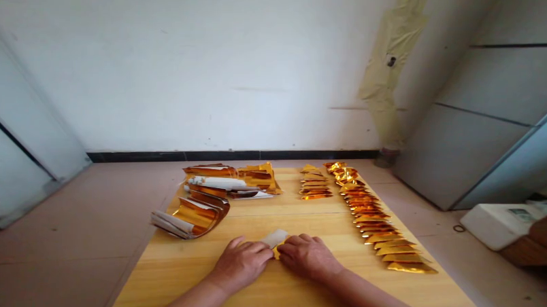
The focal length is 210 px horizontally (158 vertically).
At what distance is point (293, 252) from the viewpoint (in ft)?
1.153

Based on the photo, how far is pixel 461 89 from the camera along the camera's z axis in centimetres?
123.0

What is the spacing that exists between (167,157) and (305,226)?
1703mm

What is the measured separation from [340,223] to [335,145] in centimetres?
143.9

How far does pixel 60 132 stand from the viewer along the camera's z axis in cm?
156.9

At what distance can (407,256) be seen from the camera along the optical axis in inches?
15.32

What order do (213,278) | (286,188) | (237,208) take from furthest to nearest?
1. (286,188)
2. (237,208)
3. (213,278)

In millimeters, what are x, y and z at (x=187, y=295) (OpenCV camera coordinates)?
(-130, 282, 282)

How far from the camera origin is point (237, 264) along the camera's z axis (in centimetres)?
32.5

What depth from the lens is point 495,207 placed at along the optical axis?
1.040m

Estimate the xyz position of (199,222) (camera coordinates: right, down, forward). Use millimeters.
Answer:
(-170, 209, 473)

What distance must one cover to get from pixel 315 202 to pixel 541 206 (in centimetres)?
147.7

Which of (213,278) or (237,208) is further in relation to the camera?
(237,208)

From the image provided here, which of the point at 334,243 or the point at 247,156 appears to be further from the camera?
the point at 247,156

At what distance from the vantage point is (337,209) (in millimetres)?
546

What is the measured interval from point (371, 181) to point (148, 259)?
1563mm

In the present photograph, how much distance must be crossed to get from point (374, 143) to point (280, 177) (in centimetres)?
147.7

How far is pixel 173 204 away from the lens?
562mm

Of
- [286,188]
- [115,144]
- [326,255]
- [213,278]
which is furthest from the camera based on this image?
[115,144]

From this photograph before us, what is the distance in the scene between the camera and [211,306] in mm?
268

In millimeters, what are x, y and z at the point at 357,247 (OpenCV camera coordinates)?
(183, 268, 417)

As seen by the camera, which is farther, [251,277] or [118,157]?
[118,157]

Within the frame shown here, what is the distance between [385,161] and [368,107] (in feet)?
2.215
